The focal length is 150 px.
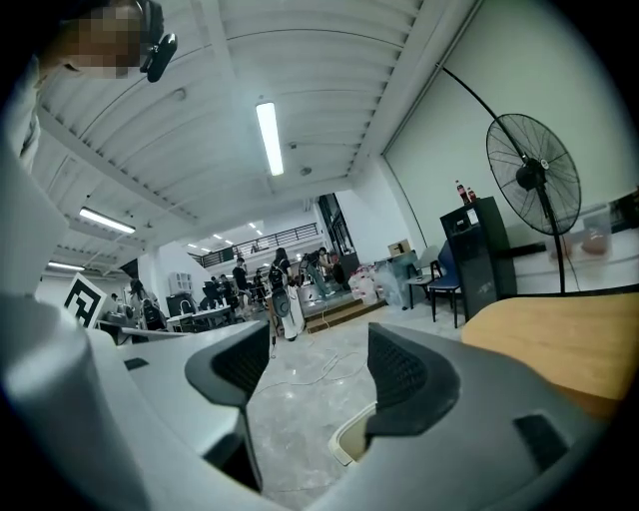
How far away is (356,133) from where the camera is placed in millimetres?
2138

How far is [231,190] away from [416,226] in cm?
343.6

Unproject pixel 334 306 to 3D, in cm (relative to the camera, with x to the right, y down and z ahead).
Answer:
(33.5, 104.5, 276.8)

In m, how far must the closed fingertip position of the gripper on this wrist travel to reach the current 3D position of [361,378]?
1.35

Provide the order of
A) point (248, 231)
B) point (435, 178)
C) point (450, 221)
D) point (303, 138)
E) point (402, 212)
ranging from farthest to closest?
point (248, 231) > point (402, 212) > point (303, 138) > point (435, 178) > point (450, 221)

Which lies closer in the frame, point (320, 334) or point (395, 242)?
point (320, 334)

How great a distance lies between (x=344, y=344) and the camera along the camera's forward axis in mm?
1634

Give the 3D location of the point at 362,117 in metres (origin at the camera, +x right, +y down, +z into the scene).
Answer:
(0.703, -2.084, 1.812)

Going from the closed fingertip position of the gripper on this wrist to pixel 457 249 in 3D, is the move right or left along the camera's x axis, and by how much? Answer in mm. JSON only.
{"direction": "right", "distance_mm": 1176}

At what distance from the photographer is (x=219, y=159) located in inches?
70.34

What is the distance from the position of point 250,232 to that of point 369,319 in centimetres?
439.6

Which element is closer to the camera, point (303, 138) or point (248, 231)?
point (303, 138)

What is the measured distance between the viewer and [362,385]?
89.5 cm

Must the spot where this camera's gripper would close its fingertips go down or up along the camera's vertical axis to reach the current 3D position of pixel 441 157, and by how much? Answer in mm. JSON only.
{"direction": "up", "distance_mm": 1245}

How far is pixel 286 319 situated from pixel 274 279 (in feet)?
2.25

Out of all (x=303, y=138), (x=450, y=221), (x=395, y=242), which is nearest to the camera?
(x=450, y=221)

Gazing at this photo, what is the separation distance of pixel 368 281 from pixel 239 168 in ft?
9.81

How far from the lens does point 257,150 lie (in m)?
1.92

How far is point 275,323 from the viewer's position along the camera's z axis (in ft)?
8.27

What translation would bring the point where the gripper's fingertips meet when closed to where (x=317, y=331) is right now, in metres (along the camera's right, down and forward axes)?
(0.001, 1.248, 2.184)

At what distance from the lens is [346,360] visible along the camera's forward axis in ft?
4.25

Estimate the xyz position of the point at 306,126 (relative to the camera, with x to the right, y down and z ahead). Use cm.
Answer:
(-16.1, -179.8, 177.9)

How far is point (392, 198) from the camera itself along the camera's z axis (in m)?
2.32

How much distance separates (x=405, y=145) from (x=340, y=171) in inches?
63.02

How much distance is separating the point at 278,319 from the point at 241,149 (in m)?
2.83

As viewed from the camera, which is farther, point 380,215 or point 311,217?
point 311,217

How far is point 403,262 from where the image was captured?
6.781 feet
